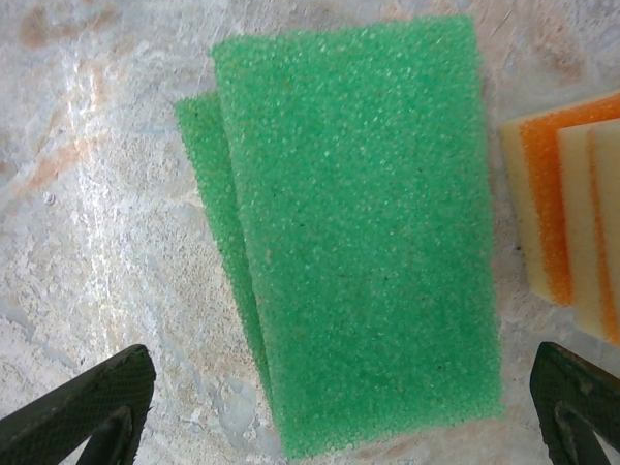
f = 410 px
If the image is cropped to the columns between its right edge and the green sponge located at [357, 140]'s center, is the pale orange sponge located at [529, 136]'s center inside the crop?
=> yes
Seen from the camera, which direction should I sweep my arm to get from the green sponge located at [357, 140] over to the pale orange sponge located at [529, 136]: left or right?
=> right
